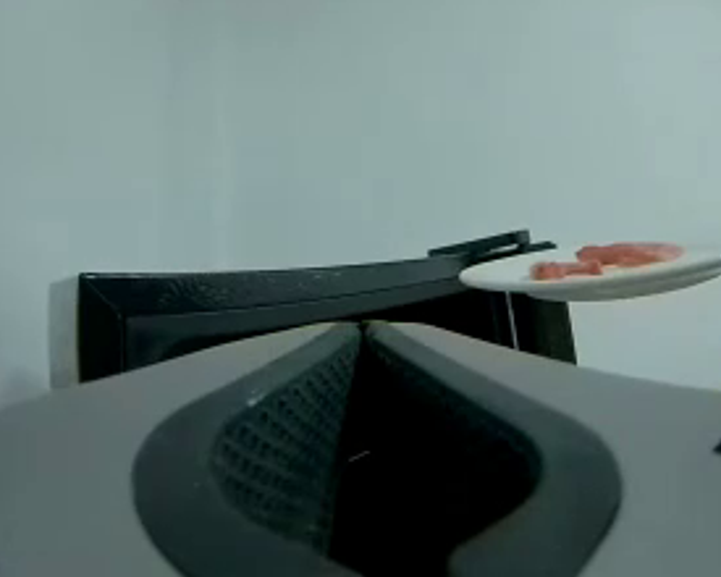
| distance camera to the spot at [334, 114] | 108.3 cm |
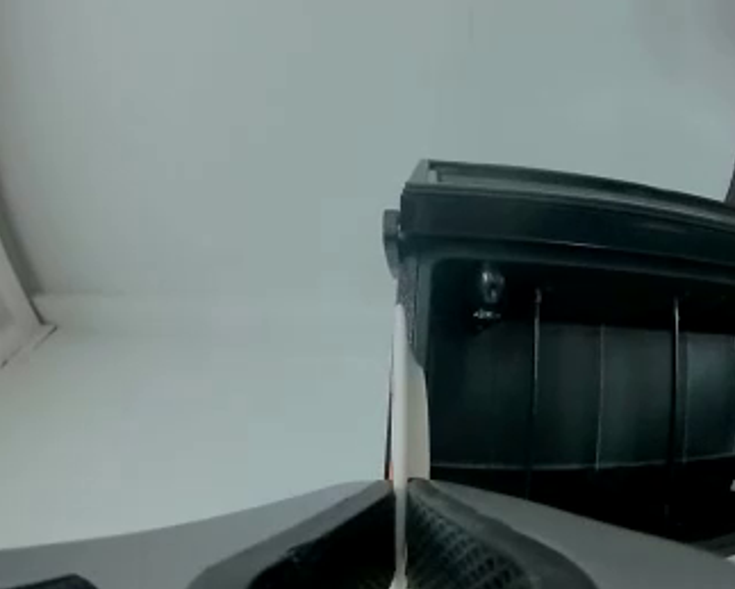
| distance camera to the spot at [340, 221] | 106.3 cm |
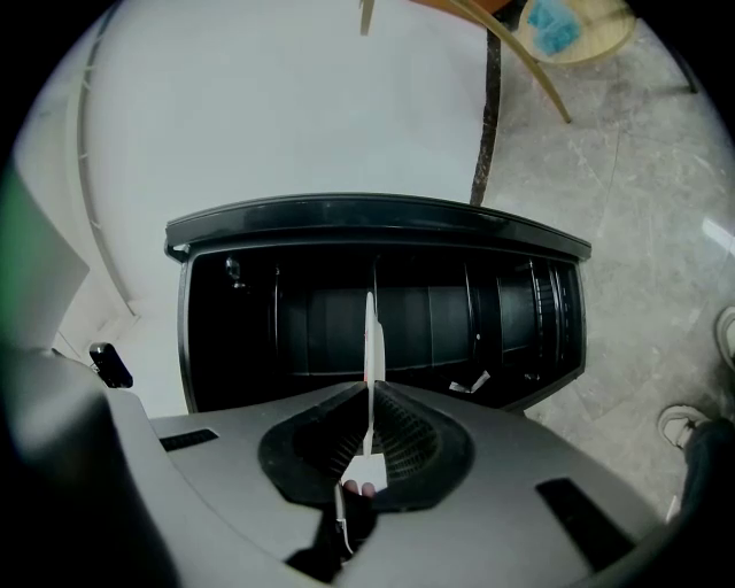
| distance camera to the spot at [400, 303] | 62.4 cm |
